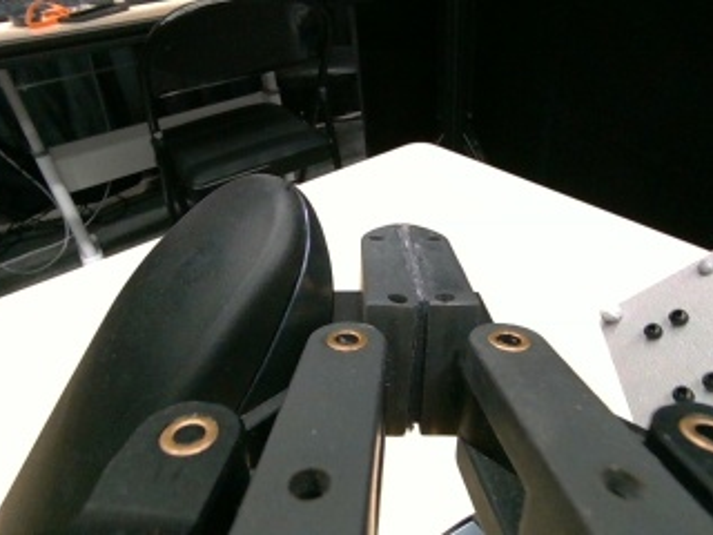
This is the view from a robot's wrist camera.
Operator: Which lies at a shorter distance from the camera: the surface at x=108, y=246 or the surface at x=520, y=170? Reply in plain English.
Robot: Of the surface at x=108, y=246 and the surface at x=520, y=170, the one in front from the camera's view is the surface at x=520, y=170.
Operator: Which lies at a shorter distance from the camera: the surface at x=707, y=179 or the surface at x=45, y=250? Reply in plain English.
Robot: Of the surface at x=707, y=179 and the surface at x=45, y=250, the one in front from the camera's view is the surface at x=707, y=179.
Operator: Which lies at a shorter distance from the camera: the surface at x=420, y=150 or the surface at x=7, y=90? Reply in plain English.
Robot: Of the surface at x=420, y=150 and the surface at x=7, y=90, the one in front from the camera's view is the surface at x=420, y=150.
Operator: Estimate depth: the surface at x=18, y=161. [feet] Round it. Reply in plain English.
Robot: The z-distance from the camera to the surface at x=18, y=161 is 6 ft.
